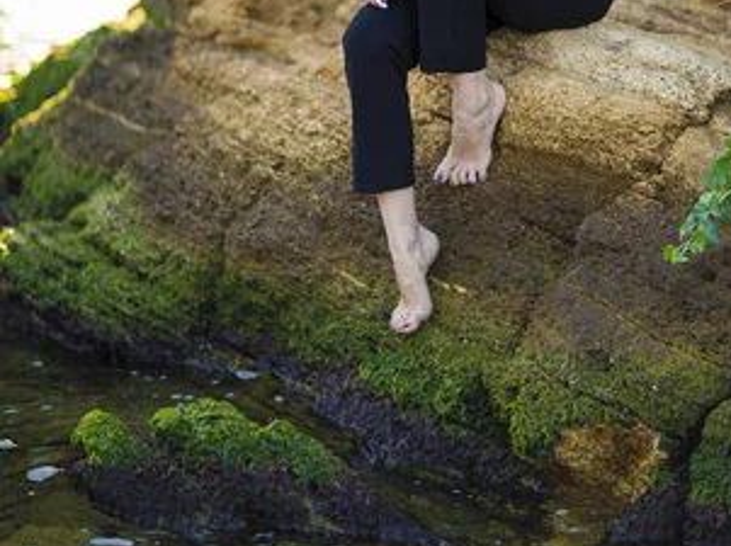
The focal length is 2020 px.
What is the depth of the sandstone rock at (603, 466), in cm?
491.4
